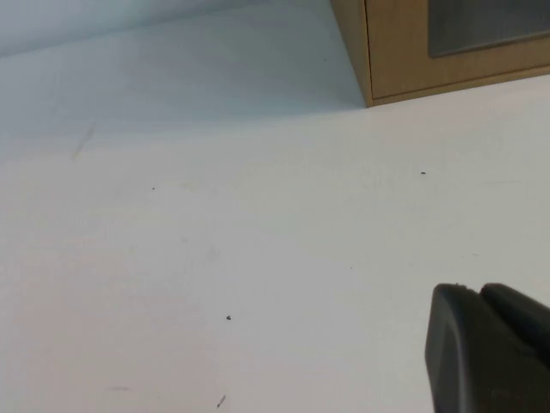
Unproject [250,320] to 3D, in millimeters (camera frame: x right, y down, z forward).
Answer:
(-14, 64, 295)

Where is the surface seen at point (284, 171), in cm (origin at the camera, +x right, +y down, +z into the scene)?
(0.7, -2.7, 39.9)

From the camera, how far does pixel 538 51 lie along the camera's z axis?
0.41 metres

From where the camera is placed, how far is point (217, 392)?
0.26 metres

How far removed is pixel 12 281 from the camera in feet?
1.21

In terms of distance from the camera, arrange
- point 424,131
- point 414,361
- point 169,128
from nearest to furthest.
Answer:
point 414,361, point 424,131, point 169,128

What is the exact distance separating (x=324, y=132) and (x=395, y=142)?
0.06 m

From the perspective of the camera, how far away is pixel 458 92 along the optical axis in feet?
1.41

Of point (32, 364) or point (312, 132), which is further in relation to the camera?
point (312, 132)

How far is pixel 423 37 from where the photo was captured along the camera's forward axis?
0.40 metres

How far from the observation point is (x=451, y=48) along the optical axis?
0.40 meters

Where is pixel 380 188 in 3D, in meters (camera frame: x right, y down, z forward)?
(0.072, -0.013, 0.360)

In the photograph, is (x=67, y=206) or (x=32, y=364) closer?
(x=32, y=364)

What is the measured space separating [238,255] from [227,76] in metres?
0.28

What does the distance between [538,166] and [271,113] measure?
8.88 inches

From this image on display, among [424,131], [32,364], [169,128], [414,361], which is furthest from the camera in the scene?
[169,128]

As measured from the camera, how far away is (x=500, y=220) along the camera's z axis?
0.31 m

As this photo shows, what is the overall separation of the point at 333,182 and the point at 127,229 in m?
0.15

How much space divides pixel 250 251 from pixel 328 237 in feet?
0.17

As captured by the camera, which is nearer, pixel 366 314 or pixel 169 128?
pixel 366 314

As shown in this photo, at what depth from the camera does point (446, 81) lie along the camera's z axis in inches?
16.65

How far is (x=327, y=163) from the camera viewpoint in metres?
0.39

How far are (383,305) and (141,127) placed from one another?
320 mm
